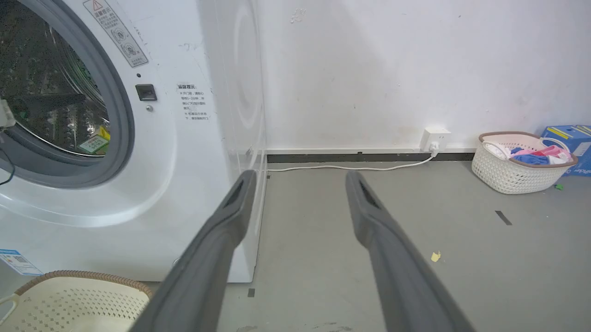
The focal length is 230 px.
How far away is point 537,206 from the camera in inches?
30.43

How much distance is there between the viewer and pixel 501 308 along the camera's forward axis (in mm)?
508

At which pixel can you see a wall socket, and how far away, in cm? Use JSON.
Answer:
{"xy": [434, 137], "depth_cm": 90.4}

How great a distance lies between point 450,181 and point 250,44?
34.82 inches

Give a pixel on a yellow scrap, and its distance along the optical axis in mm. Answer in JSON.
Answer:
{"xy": [434, 256], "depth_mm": 631}

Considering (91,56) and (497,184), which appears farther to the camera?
(497,184)

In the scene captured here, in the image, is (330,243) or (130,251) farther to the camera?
(330,243)

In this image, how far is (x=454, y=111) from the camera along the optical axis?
34.51 inches

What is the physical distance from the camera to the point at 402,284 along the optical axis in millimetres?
63

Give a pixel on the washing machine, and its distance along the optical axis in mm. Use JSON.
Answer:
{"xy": [194, 193], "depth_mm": 371}

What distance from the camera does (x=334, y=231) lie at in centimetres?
70.3

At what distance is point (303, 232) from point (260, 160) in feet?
0.85

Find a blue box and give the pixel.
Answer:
(572, 138)

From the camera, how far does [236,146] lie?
0.38 m

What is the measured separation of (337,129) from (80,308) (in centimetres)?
90.3

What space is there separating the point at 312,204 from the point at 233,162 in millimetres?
485

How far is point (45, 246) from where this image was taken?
461 millimetres

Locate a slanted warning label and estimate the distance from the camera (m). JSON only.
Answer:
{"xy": [116, 30], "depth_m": 0.254}

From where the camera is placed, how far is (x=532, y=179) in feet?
2.50

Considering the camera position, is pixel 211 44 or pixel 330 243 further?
pixel 330 243

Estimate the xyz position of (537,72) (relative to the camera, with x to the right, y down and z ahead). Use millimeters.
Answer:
(900, -339, 784)

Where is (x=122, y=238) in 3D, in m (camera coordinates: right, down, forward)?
(-0.339, 0.147, 0.438)
